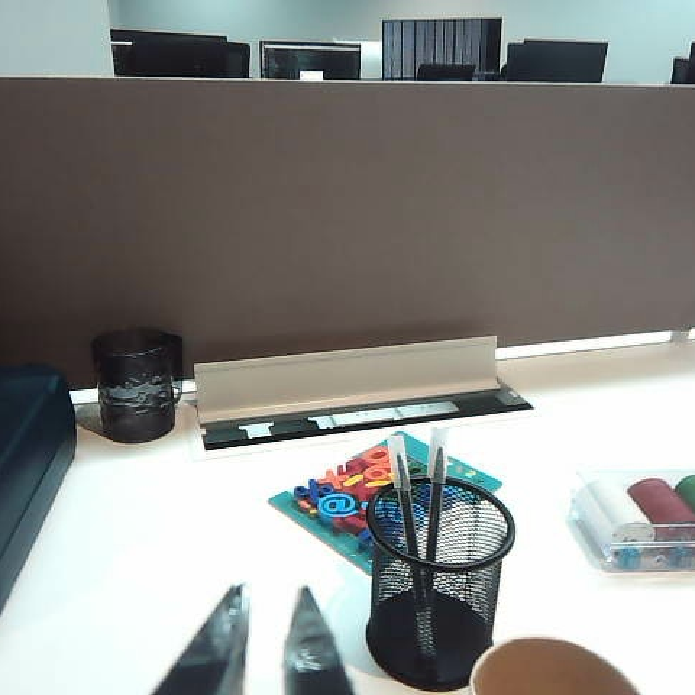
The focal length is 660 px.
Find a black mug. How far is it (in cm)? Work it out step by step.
Position in the image: (136, 382)
Endpoints: (136, 329), (136, 442)
Apparent size = 442 - 329 = 113 px
Actual size ≈ 11.8 cm
Distance = focal length * actual size / apparent size = 660 * 11.8 / 113 = 68.9 cm
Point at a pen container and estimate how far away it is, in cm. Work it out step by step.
Position in the image: (436, 581)
Endpoints: (370, 565), (499, 594)
Apparent size = sqrt((499 - 370)^2 + (594 - 565)^2) = 132 px
Actual size ≈ 7.8 cm
Distance = focal length * actual size / apparent size = 660 * 7.8 / 132 = 39.0 cm
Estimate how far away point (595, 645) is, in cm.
43.6
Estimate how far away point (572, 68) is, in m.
4.13
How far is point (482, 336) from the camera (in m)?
0.84
